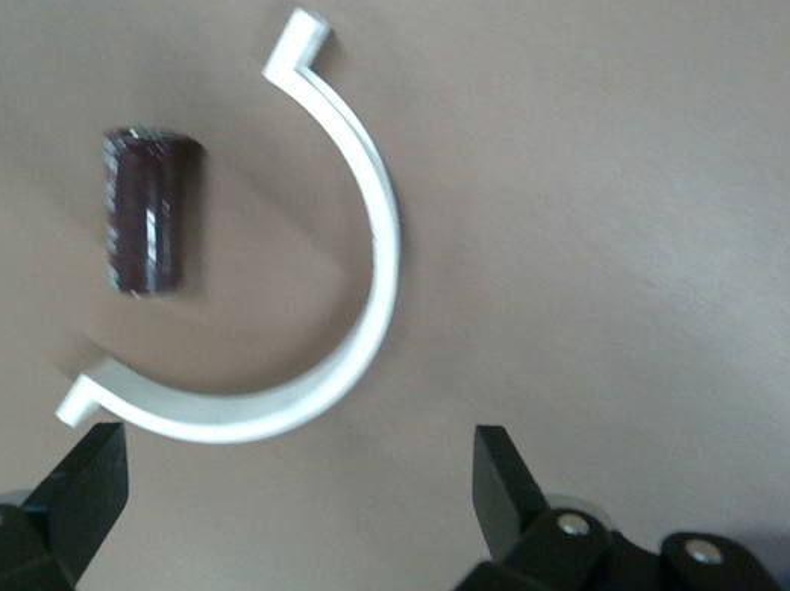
**Trimming the image upward from its lower edge, which of the white C-shaped clip seen at <367, 337> or the dark brown cylindrical capacitor seen at <150, 212> is the first to be trimmed off?**
the white C-shaped clip

**Suppose two copies of the dark brown cylindrical capacitor seen at <150, 212> slid sideways at the same speed in opposite directions. Which way, right or left, is the one that exits the photo first going?**
left

**From the middle of the image, which direction, right or left, should a sideways sweep go so that it reaches the border having never met the dark brown cylindrical capacitor seen at <150, 212>?**
right

**Which side of the photo, top or bottom, should a crop start from so that the white C-shaped clip seen at <367, 337> disappears before the dark brown cylindrical capacitor seen at <150, 212>?**
bottom

